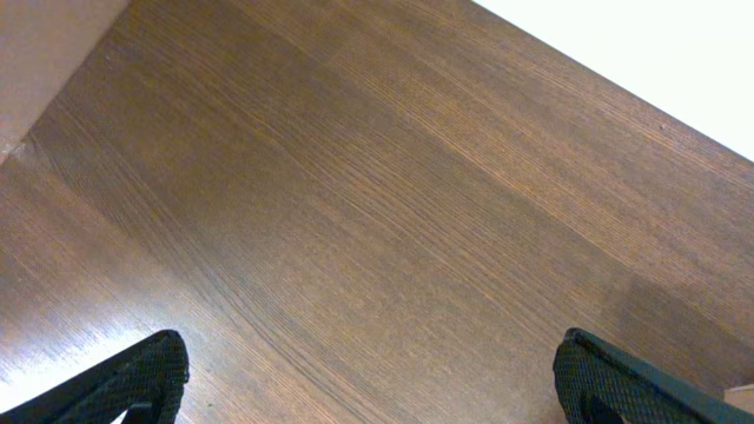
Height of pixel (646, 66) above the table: 1.4 inches
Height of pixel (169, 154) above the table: 0.0 inches
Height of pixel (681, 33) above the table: 3.3 inches
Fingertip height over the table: 11.2 inches
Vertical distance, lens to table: 15.1 inches
